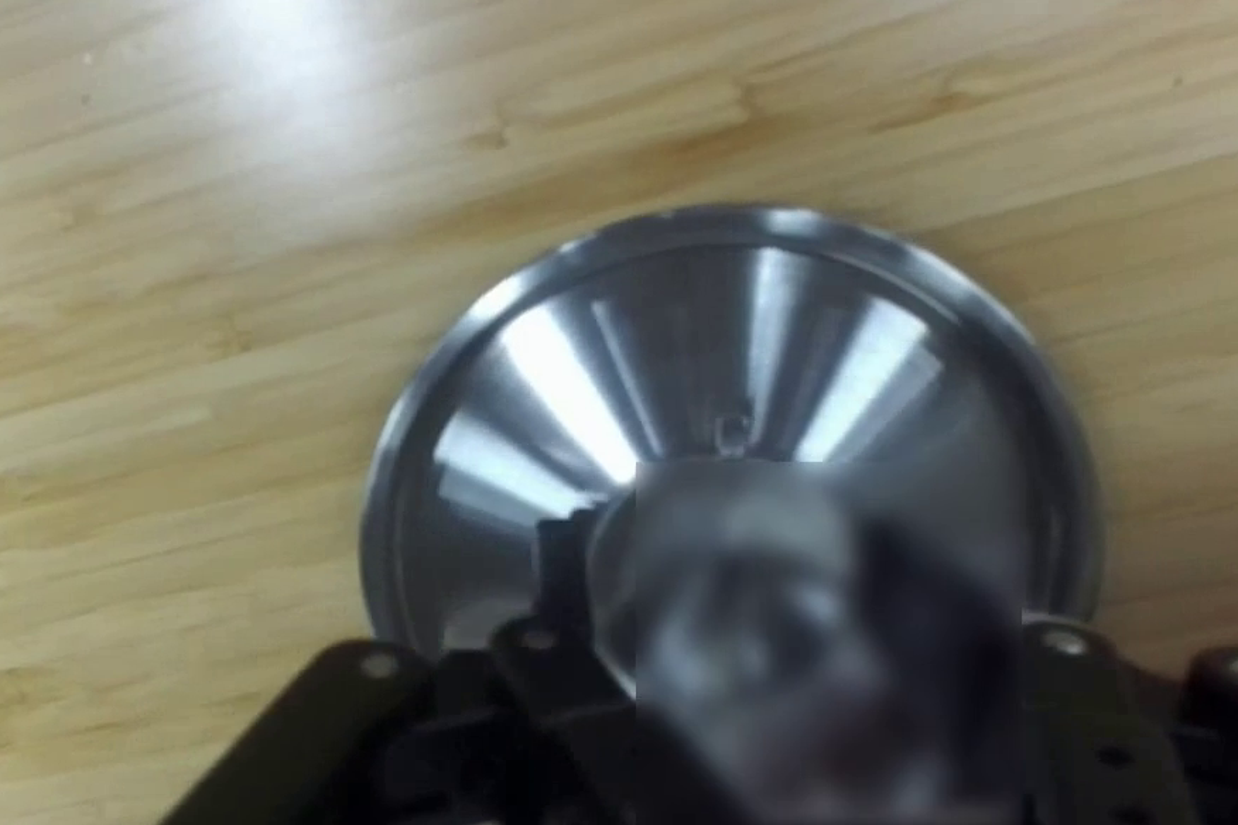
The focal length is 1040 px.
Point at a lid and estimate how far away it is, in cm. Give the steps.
Location: (700, 372)
Opposite edges: (377, 442), (1064, 399)
Apparent span = √((1064 - 377)² + (442 - 399)²) = 688 px
Physical span ≈ 11.1 cm
Depth = focal length · physical span / apparent span = 1040 · 11.1 / 688 = 16.8 cm
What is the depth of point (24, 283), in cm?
18.1
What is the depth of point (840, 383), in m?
0.162
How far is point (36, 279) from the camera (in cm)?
18.0
